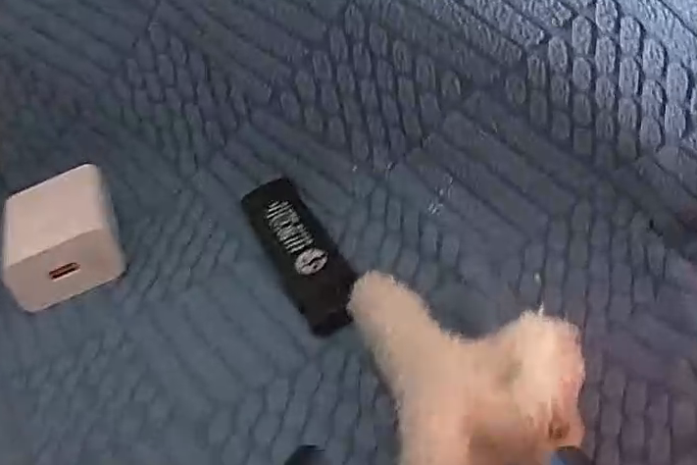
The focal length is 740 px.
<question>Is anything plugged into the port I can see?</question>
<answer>No, the port is empty.</answer>
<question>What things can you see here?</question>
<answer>A white charger cube, a black stick-shaped object with white printing, and a fuzzy pale gripper finger, all over a blue textured fabric.</answer>
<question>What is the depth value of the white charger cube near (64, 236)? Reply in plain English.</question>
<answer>It's 24.3 centimeters away.</answer>
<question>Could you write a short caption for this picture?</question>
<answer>A fuzzy, pale gripper reaches toward a small black object beside a white charger on patterned blue fabric.</answer>
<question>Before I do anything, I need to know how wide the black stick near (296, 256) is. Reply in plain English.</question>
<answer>Just about 2.2 centimeters.</answer>
